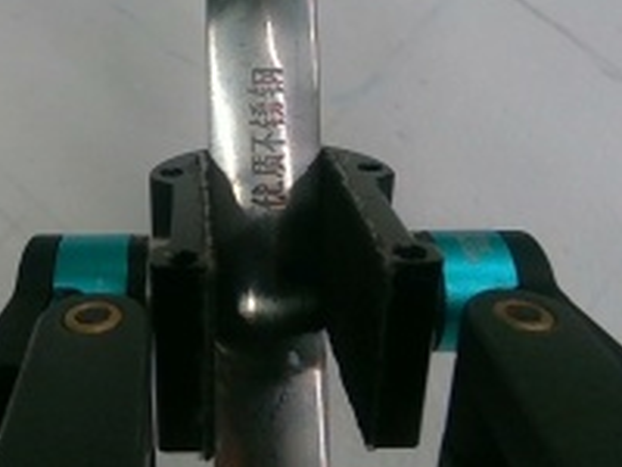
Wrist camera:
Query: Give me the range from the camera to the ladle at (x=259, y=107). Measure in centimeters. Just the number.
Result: 10.0
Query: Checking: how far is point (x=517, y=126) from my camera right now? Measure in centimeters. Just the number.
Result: 17.8
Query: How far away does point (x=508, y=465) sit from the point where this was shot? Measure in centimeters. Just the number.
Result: 6.7
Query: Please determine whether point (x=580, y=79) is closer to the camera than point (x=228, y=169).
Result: No.
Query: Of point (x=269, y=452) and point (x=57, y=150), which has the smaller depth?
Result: point (x=269, y=452)
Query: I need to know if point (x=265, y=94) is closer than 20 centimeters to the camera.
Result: Yes.
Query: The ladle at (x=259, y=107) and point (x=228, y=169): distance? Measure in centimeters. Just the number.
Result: 1.0
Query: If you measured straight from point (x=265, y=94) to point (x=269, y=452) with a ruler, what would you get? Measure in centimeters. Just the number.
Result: 5.1
